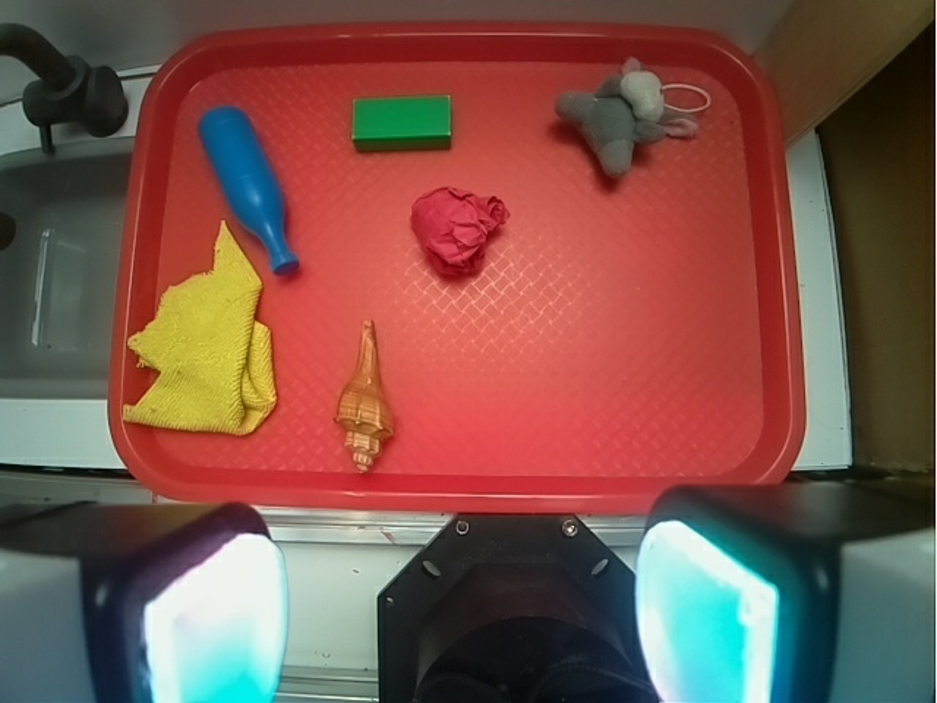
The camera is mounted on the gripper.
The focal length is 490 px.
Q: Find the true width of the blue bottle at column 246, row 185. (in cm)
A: 3.4 centimeters
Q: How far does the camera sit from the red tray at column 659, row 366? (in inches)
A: 11.8 inches
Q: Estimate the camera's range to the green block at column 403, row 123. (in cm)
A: 30.7 centimeters
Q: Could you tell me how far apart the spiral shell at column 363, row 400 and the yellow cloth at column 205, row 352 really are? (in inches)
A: 4.2 inches
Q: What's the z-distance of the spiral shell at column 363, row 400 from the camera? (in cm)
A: 27.9 centimeters
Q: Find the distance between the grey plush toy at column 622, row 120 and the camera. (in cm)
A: 28.1 centimeters
